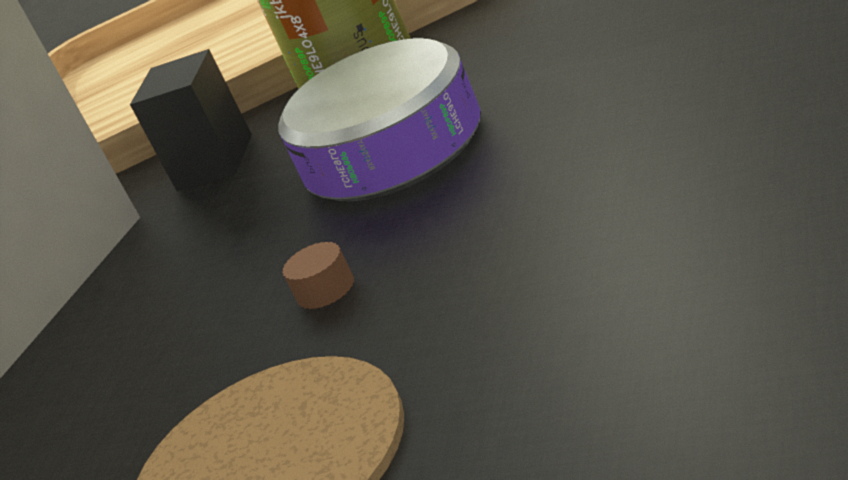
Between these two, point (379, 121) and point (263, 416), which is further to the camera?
point (379, 121)

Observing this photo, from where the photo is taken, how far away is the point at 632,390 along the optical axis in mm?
425

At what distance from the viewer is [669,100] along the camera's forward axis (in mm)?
568

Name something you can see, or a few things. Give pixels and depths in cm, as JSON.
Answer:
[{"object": "can", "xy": [380, 120], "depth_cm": 57.3}, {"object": "cap", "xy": [318, 275], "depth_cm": 52.8}]

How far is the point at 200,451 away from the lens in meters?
0.477

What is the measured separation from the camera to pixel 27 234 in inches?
23.81

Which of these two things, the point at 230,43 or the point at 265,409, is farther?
the point at 230,43

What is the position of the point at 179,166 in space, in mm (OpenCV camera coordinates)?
(-117, -35, 669)

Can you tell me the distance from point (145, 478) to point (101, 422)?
5.7 cm

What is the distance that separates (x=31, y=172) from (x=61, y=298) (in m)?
0.057

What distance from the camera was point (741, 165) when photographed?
0.507 metres

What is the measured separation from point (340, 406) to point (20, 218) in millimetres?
208

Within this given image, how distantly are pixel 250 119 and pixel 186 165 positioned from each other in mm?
61

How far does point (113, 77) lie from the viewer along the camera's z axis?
33.35 inches

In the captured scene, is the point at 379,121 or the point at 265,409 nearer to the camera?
the point at 265,409

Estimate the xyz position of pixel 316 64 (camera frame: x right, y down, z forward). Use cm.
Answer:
(-5.1, -8.3, 66.6)

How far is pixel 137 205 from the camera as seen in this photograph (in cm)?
68.1

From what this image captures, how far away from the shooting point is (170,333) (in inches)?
22.12
